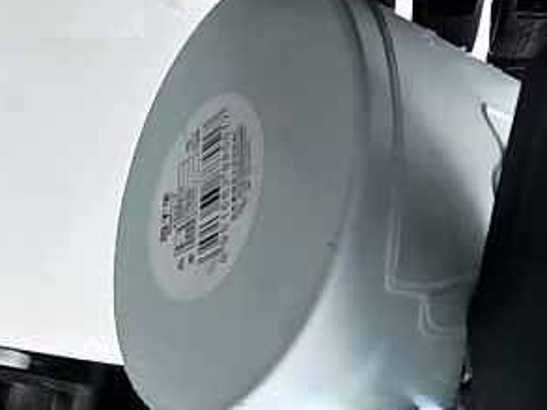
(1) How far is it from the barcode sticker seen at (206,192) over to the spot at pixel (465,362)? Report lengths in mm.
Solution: 46 millimeters
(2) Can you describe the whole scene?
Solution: A pale grey-green, rounded object is tilted so that its flat end with a barcode label is in view. Behind it on the left is a plain, bright white area. Dark parts show along the right side and in the bottom left corner.
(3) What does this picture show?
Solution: It shows a close-up of the round, pale grey-green end of an object, with a barcode label stuck on it.
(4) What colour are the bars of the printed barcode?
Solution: The bars of the barcode are black.
